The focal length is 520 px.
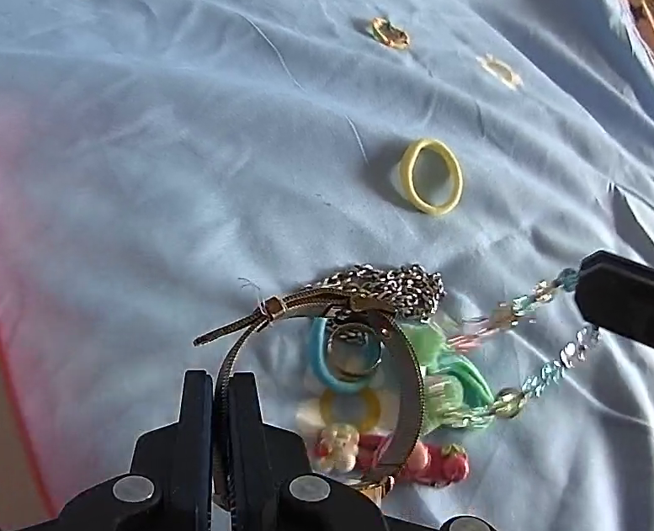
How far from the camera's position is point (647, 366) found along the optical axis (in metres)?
0.261

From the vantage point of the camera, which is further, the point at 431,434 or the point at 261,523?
the point at 431,434

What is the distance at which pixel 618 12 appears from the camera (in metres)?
0.529

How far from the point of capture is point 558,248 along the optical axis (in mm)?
292

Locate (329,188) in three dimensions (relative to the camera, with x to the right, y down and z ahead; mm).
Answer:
(2, -37, 251)

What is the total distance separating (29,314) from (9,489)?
6.7 centimetres

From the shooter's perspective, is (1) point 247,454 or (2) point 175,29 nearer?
(1) point 247,454

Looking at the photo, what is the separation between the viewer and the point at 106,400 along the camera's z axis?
0.532ft

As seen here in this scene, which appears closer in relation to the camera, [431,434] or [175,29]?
[431,434]

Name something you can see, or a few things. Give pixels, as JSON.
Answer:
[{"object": "gold metal bangle", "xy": [408, 384]}, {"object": "small gold ring", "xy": [387, 31]}, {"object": "yellow hair tie", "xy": [428, 177]}]

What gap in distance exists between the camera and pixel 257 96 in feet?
0.821

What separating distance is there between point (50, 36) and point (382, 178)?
0.198m

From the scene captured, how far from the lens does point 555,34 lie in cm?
52.5

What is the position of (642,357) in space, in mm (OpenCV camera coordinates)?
(190, 53, 263)

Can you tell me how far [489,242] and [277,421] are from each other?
155mm

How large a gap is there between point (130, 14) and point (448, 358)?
257 mm

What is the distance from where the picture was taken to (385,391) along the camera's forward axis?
20.4 cm

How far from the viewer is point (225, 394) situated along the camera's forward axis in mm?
112
